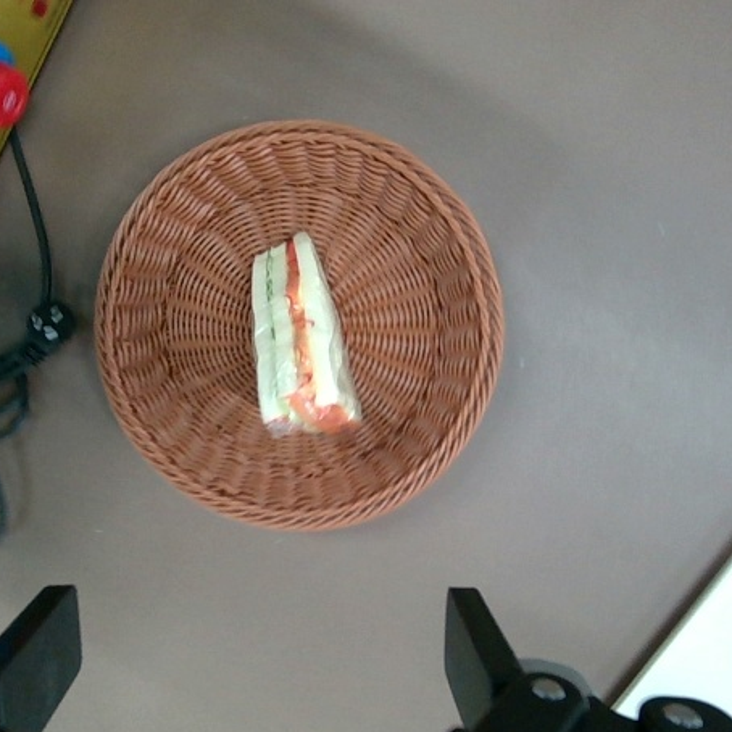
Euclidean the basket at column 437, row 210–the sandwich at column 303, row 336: 13 cm.
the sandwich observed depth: 40 cm.
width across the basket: 29 cm.
